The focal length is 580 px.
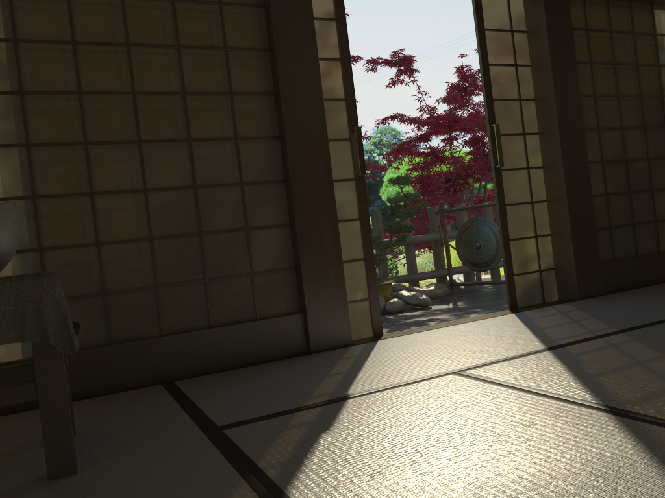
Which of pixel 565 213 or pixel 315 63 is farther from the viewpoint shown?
pixel 565 213

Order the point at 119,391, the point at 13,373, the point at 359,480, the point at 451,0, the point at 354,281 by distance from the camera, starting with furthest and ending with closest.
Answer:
1. the point at 451,0
2. the point at 354,281
3. the point at 119,391
4. the point at 13,373
5. the point at 359,480

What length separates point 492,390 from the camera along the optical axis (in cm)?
202

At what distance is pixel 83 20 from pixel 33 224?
1047 millimetres

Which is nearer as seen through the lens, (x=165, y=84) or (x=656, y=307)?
(x=165, y=84)

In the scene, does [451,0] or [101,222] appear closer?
[101,222]

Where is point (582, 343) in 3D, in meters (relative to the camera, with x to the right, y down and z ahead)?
(1.13, 0.43, 2.61)

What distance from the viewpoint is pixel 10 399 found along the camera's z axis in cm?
162

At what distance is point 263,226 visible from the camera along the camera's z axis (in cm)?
320

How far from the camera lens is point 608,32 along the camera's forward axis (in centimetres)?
442

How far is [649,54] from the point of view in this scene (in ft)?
15.1

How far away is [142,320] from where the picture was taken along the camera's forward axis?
2915 mm

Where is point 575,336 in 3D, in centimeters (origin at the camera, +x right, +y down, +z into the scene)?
(118, 42, 279)

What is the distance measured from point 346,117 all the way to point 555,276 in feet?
6.42

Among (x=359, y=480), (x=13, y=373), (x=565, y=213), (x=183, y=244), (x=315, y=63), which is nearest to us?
(x=359, y=480)

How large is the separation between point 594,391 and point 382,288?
3.84 m

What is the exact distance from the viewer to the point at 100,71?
114 inches

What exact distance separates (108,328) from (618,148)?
12.6 feet

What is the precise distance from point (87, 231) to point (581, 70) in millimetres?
3609

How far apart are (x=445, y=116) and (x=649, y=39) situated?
3.41 meters

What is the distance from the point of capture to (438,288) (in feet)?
19.0

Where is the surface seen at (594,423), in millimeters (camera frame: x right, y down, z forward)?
(721, 480, 1586)

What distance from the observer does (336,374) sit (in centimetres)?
257
